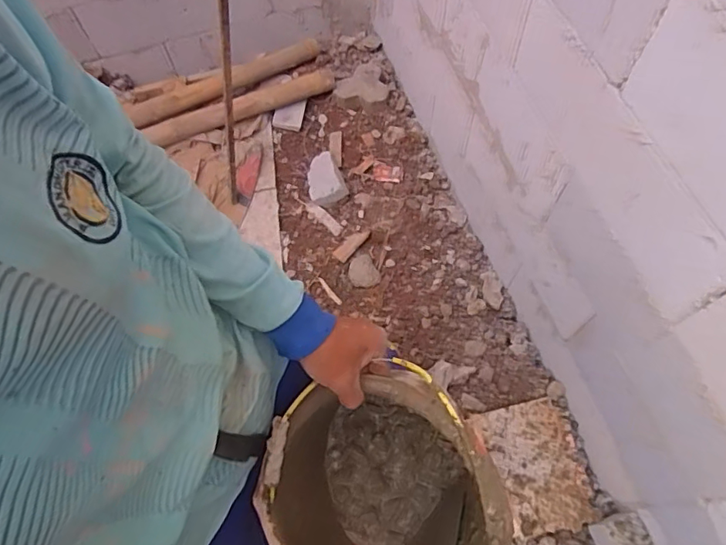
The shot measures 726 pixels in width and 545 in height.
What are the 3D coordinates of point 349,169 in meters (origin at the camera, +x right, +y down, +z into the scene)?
(-0.043, -0.324, 1.661)

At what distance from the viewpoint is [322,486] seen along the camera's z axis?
26.00 inches

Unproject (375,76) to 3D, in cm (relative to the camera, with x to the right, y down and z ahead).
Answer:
(4.1, -65.2, 175.0)

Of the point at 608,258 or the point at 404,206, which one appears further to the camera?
the point at 404,206

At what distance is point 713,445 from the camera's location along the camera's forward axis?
813mm

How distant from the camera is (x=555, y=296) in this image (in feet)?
3.836

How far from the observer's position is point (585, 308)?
1074mm

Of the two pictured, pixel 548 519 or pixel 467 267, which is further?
pixel 467 267

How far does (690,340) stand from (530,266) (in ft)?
1.569

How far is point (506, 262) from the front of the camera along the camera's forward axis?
1.381 metres

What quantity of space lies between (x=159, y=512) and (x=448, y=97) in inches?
51.02

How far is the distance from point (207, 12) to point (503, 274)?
1195 mm

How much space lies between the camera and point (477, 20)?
44.43 inches

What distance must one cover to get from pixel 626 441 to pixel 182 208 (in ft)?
3.279

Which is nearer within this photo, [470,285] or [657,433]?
[657,433]

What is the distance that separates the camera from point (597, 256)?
968 mm

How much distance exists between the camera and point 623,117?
0.788 m

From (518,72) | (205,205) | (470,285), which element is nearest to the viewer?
(205,205)

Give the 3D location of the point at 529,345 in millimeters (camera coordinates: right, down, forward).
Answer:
(427, 187, 1352)

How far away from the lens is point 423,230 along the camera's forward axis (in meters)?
1.551

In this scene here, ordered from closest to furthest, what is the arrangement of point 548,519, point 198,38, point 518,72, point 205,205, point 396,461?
point 205,205 → point 396,461 → point 518,72 → point 548,519 → point 198,38

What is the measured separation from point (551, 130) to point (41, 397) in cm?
95.0
